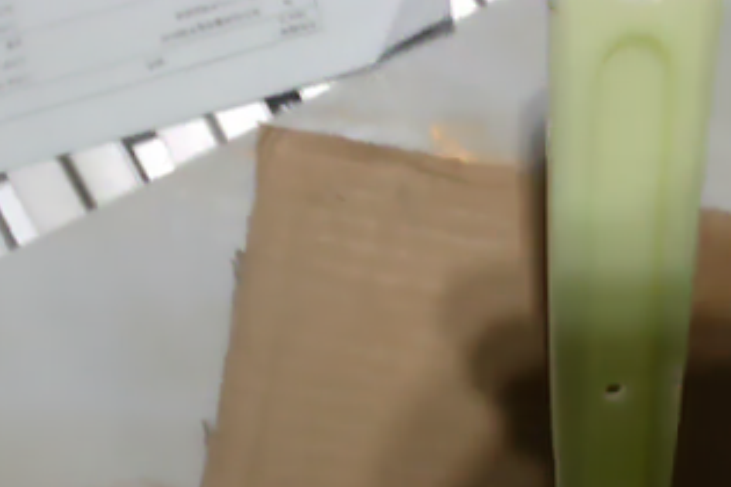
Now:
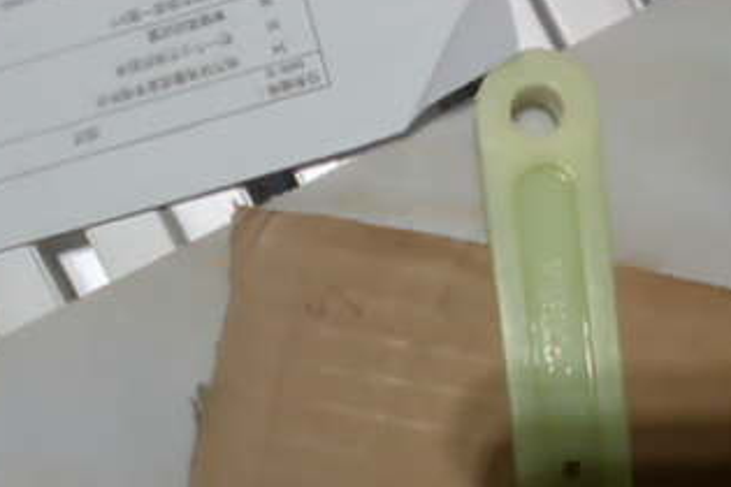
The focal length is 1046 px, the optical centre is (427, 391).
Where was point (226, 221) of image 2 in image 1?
[253, 125]
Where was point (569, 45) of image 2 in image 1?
[489, 1]
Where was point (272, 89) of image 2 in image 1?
[283, 31]
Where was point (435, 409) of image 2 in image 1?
[395, 257]
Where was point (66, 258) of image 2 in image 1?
[140, 151]
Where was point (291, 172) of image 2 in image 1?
[297, 91]
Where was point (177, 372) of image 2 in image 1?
[220, 229]
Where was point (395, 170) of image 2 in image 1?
[369, 91]
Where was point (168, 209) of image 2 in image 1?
[212, 116]
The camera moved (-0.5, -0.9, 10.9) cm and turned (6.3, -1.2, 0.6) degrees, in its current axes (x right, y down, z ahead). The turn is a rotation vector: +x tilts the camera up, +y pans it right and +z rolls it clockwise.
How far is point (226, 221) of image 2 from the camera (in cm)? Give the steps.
In image 1: (253, 125)
Lens distortion: small
With the camera's turn undone = (253, 125) rotated by (-6.3, 1.2, -0.6) degrees = (277, 247)
Disparity in x = 277 - 226 = 51 px
Pixels from centre = 277 - 427 = -150 px
Depth = (focal length × move right - pixels from centre × move ahead) / disparity = (1046 × (-0.5) - (-150) × 10.9) / 51 = (-523 - (-1635)) / 51 = 1112 / 51 = 21.8 cm
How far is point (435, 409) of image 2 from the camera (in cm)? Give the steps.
In image 1: (395, 257)
Lens distortion: small
With the camera's turn undone = (395, 257) rotated by (-6.3, 1.2, -0.6) degrees = (416, 373)
Disparity in y = 373 - 409 = -36 px
Pixels from centre = 373 - 391 = -18 px
Depth = (focal length × move down - pixels from centre × move ahead) / disparity = (1046 × (-0.9) - (-18) × 10.9) / (-36) = (-941.4 - (-196.2)) / (-36) = -745.2 / (-36) = 20.7 cm
